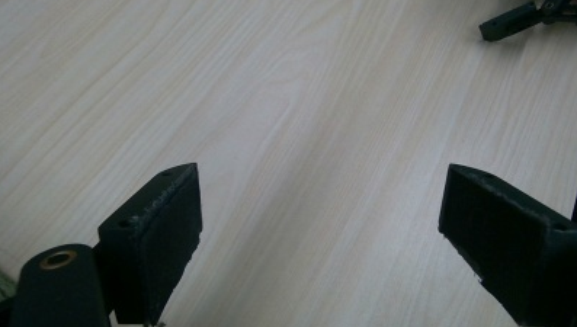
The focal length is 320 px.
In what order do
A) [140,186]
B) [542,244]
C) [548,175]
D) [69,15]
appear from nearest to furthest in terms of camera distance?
[542,244] → [140,186] → [548,175] → [69,15]

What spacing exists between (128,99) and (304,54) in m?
0.146

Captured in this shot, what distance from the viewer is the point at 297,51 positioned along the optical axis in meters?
0.269

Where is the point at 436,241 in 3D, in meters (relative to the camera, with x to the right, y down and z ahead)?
(0.106, 0.056, 0.223)

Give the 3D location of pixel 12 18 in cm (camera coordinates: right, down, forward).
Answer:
(-23.1, -12.2, 26.6)

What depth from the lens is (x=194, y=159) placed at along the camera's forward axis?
0.763 ft

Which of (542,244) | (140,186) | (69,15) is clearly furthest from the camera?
(69,15)

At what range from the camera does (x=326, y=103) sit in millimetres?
254

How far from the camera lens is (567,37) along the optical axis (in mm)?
291

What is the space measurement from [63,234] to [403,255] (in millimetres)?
231

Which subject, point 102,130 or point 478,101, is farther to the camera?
point 478,101

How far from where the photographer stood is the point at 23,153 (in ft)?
0.748

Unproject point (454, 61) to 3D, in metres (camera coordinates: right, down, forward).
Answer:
(0.147, -0.090, 0.276)

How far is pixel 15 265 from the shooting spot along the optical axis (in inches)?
8.02

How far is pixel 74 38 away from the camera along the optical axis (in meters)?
0.262

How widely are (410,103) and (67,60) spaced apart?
281 mm

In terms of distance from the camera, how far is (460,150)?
24.7cm

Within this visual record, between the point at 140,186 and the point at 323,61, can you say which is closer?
the point at 140,186

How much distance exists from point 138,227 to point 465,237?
8.2 centimetres

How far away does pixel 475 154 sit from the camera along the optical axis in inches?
9.71

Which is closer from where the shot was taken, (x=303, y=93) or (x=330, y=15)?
(x=303, y=93)

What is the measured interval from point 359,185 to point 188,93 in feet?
0.495

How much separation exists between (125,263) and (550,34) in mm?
388
